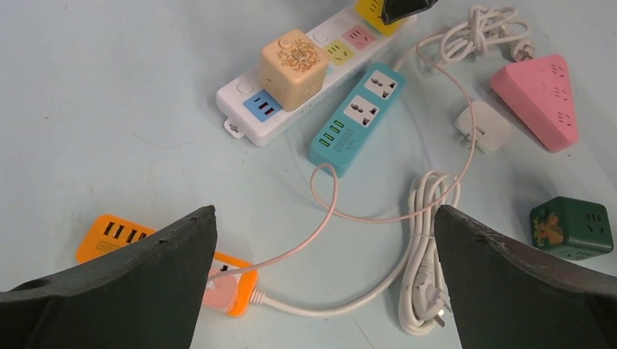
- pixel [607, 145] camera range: 50.1 centimeters
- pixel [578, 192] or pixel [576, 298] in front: pixel [576, 298]
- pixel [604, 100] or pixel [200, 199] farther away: pixel [604, 100]
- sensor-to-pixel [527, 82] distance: 47.0 centimeters
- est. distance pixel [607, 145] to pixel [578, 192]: 10.5 centimeters
